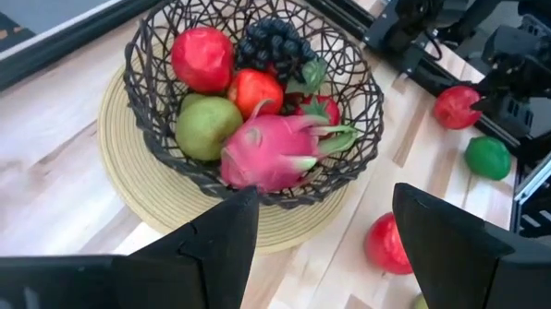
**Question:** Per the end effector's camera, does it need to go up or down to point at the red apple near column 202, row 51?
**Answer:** Up

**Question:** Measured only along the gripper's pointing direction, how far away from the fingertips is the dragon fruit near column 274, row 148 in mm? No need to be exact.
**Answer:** 196 millimeters

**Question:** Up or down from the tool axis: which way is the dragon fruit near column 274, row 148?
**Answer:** Down

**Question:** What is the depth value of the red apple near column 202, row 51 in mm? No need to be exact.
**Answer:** 355 millimeters

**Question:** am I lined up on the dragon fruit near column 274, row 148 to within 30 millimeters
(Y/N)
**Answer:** N

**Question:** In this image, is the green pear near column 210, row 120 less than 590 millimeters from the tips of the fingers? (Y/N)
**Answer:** Y

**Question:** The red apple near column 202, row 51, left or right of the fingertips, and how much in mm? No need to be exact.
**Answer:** Left 126 millimeters

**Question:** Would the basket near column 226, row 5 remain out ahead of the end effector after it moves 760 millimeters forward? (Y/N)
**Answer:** N

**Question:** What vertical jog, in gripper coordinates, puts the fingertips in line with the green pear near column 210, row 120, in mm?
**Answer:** Down 32 millimeters

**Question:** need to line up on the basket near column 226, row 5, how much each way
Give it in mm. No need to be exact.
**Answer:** Left 111 millimeters; up 97 millimeters

